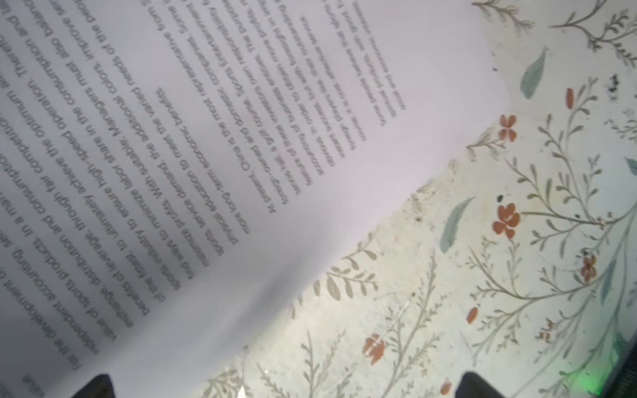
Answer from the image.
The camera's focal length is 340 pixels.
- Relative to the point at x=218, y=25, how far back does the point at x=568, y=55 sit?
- 0.091 metres, approximately.
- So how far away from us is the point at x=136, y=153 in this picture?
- The point at x=136, y=153 sits about 0.113 metres away.
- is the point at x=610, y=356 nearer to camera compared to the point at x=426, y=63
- No.
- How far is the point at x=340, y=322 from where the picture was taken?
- 0.152 metres.
